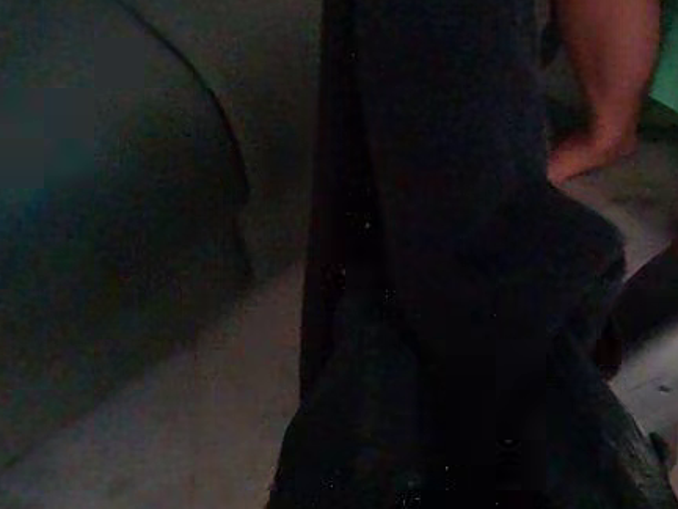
Tell me the distance between the camera and the surface at (630, 85). -> Around 81.4cm.
Figure out whether the surface at (60, 118) or the surface at (521, 190) is nearer the camera. -> The surface at (521, 190) is nearer.
What's the distance from my viewpoint to the surface at (427, 112)? -> I'd say 7.3cm.
Are the camera and the surface at (259, 129) separated by more than 100cm? -> nope
What's the 3D distance the surface at (630, 85) to the surface at (521, 190)? -> Straight line: 85.6cm.
